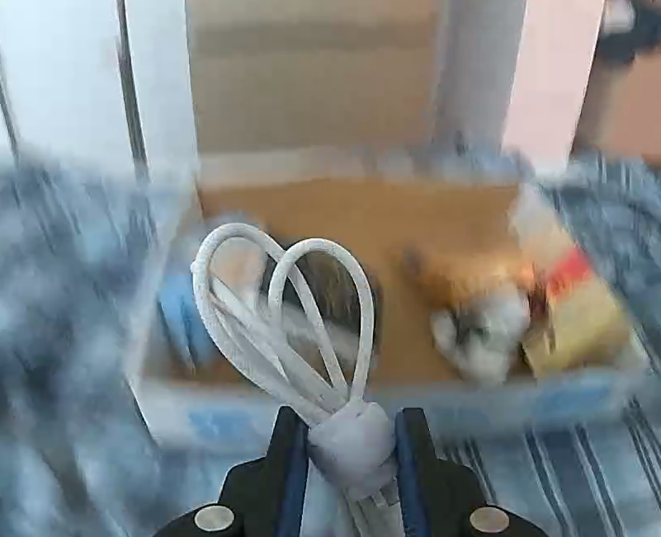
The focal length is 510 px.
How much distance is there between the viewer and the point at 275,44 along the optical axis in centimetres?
96.5

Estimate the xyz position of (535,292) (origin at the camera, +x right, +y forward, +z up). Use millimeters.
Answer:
(111, 260, -12)

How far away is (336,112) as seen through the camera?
42.45 inches

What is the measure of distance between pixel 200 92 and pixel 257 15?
0.204 metres

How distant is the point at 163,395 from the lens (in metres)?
0.194

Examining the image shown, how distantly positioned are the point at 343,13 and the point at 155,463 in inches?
37.91

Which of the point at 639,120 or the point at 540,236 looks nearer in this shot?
the point at 540,236

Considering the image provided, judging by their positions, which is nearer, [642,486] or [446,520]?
[446,520]

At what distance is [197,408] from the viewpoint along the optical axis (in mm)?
200

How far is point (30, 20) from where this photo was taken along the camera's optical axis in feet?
3.984

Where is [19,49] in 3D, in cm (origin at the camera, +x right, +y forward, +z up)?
(-97.3, 125.8, 69.2)

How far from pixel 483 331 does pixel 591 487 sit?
98 millimetres

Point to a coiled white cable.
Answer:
[306, 329]

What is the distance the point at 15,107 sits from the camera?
136.6 cm

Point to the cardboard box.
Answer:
[393, 387]

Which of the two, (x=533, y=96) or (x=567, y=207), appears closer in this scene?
(x=567, y=207)

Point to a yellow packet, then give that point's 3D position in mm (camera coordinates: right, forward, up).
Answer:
[578,313], at (126, 235, -22)

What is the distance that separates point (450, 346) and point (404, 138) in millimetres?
951

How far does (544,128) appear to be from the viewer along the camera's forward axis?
1277mm

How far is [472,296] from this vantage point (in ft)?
0.850
